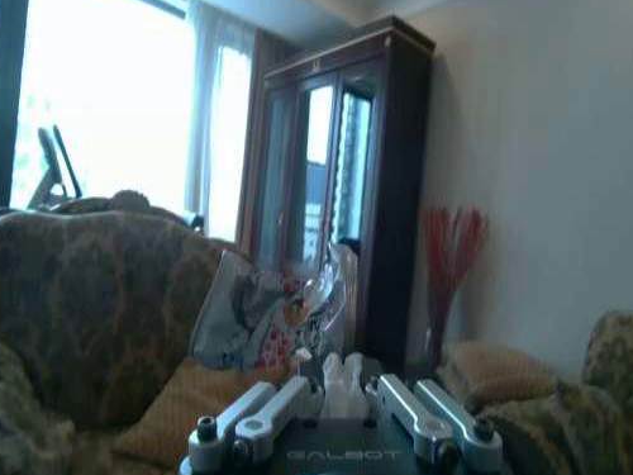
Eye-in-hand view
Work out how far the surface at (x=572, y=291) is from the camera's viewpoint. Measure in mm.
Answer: 1996 mm from the camera.
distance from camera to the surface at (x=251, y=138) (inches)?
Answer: About 150.9 in from the camera.
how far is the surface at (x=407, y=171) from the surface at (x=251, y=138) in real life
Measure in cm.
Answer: roughly 170.9 cm
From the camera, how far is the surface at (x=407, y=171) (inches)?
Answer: Looks like 104.8 in.
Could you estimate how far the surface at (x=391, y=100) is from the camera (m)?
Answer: Looks like 2.552 m.
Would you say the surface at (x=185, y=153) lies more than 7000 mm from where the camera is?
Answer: no
